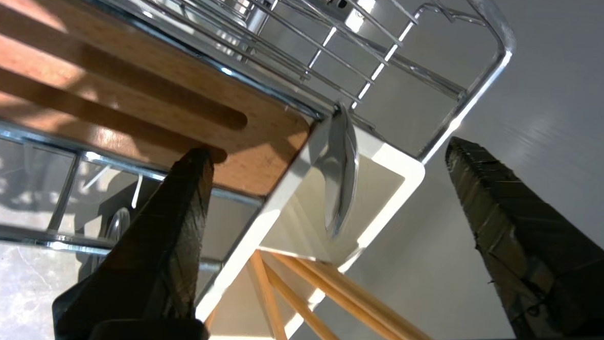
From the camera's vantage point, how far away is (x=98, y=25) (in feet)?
0.33

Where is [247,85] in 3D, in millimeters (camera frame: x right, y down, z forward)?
(-21, -31, 123)

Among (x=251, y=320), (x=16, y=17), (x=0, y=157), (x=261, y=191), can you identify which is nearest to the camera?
(x=16, y=17)

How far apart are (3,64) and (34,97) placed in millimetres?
11

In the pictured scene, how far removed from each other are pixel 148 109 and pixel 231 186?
4.5cm

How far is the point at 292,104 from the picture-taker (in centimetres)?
13.3

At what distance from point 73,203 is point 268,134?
79.5 cm

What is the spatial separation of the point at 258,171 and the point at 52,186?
2.530 ft

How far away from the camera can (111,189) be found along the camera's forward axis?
2.471 ft

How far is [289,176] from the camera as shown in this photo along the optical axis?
0.478 ft

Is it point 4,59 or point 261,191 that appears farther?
point 261,191

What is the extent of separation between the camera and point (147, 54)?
0.11 meters

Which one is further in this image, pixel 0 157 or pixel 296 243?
pixel 0 157

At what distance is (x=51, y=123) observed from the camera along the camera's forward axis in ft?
0.36

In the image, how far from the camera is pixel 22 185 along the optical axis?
0.69 meters

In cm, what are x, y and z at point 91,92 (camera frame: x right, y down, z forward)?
(-6.9, -2.5, 10.9)

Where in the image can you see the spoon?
[340,174]

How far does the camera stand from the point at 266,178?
14.6cm
